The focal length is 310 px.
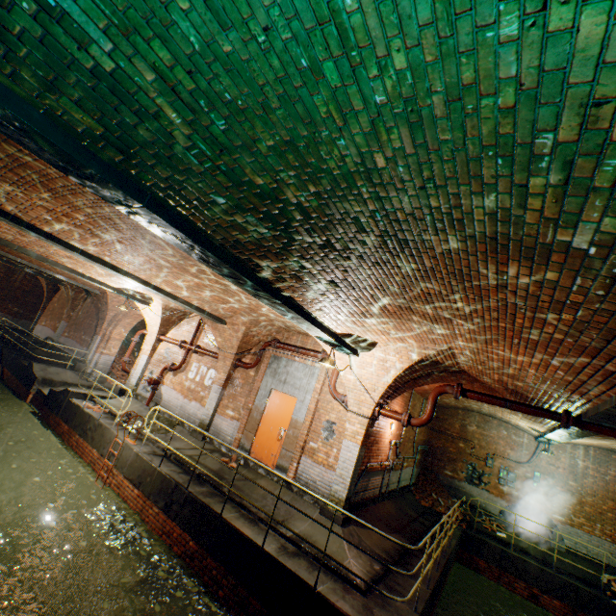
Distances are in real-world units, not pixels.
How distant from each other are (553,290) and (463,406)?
45.3 ft

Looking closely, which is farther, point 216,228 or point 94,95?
point 216,228

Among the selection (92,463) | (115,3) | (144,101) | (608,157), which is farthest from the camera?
(92,463)

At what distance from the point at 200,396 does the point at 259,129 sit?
11.0 meters

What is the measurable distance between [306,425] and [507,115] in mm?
8526

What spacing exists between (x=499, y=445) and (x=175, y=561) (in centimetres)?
1431

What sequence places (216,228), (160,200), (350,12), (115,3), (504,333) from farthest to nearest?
(504,333)
(216,228)
(160,200)
(115,3)
(350,12)

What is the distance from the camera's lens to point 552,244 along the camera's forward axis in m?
2.28

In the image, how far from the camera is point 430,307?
4430 mm

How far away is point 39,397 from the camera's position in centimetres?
1331

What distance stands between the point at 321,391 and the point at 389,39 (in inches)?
337

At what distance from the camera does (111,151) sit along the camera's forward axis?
8.70 feet

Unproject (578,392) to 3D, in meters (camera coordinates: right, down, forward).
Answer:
(4.45, 1.38, 5.06)

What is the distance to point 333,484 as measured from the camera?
25.7 feet

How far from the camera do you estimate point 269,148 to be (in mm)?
2377

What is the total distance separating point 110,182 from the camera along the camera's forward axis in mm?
2814

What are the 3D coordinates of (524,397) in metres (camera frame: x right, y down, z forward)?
(5.27, 2.17, 7.51)

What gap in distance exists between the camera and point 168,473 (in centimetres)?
802

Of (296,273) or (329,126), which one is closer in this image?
(329,126)

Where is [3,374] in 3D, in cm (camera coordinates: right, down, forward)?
(-1554, 341, 1571)

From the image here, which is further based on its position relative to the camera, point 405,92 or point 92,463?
point 92,463

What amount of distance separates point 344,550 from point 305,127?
7984 millimetres

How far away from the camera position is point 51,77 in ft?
6.90
